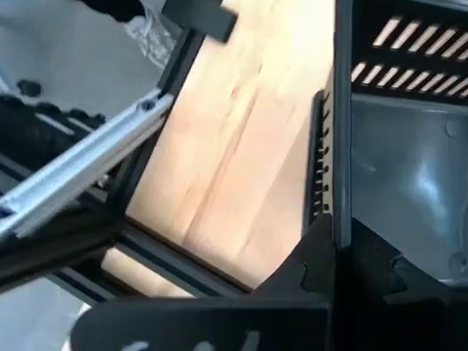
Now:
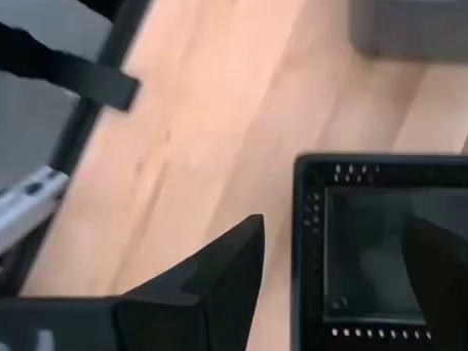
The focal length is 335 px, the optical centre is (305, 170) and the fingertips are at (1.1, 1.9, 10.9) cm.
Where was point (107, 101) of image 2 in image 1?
[209, 31]
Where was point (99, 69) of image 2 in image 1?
[204, 1]
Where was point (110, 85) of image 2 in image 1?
[211, 17]
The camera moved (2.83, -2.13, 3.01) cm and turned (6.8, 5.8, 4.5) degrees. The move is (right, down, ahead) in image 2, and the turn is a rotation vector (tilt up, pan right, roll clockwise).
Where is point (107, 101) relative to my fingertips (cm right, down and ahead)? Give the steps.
In image 1: (209, 31)
Lens distortion: small
Corrected for the turn = (209, 31) rotated by (-6.8, -5.8, -4.5) degrees = (167, 81)
Shift in x = 167 - 107 = 60 px
Pixels from centre = 167 - 305 = -138 px
Depth = (focal length * move right - pixels from centre * move ahead) / shift = (335 * 2.83 - (-138) * 3.01) / 60 = (948.05 - (-415.38)) / 60 = 1363.43 / 60 = 22.7 cm
Right of the camera = (x - centre x) * depth / focal length = (107 - 305) * 22.7 / 335 = -13.4 cm
Down from the camera = (y - centre y) * depth / focal length = (101 - 170) * 22.7 / 335 = -4.7 cm
From the fingertips = (right, down, depth) - fingertips = (-13.4, -4.7, 22.7) - (1.1, 1.9, 10.9) = (-14.5, -6.6, 11.8) cm
Is that point where the fingertips would close? no
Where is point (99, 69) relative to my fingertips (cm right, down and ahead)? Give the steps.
In image 1: (204, 1)
Lens distortion: small
Corrected for the turn = (204, 1) rotated by (-6.8, -5.8, -4.5) degrees = (160, 52)
Shift in x = 160 - 99 = 61 px
Pixels from centre = 160 - 305 = -145 px
Depth = (focal length * move right - pixels from centre * move ahead) / shift = (335 * 2.83 - (-145) * 3.01) / 61 = (948.05 - (-436.45)) / 61 = 1384.5 / 61 = 22.7 cm
Right of the camera = (x - centre x) * depth / focal length = (99 - 305) * 22.7 / 335 = -14.0 cm
Down from the camera = (y - centre y) * depth / focal length = (69 - 170) * 22.7 / 335 = -6.8 cm
From the fingertips = (right, down, depth) - fingertips = (-14.0, -6.8, 22.7) - (1.1, 1.9, 10.9) = (-15.1, -8.7, 11.8) cm
Is that point where the fingertips would close? no
